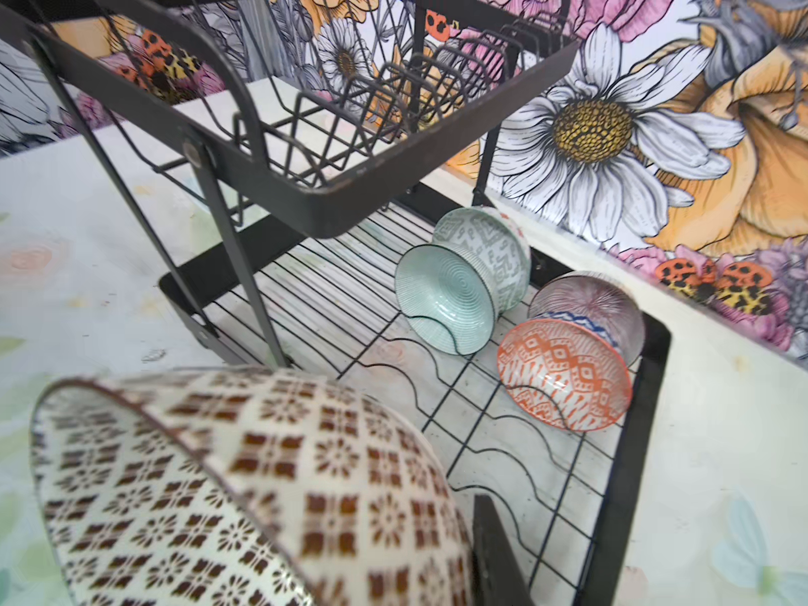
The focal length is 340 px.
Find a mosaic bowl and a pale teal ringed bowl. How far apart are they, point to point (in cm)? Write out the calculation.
Mosaic bowl: pixel (583, 297), depth ≈ 32.9 cm
Pale teal ringed bowl: pixel (442, 281), depth ≈ 35.8 cm
Offset in the image plane ≈ 14.0 cm
Depth offset = 35.8 - 32.9 = 2.9 cm
Straight-line distance = √(offset in the image plane² + depth offset²) = √(14.0² + 2.9²) = 14.3 cm
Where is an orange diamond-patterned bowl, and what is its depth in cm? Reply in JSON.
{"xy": [563, 371], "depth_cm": 35.1}
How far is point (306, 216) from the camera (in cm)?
10.7
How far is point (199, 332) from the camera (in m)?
0.294
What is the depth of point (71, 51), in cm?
12.3
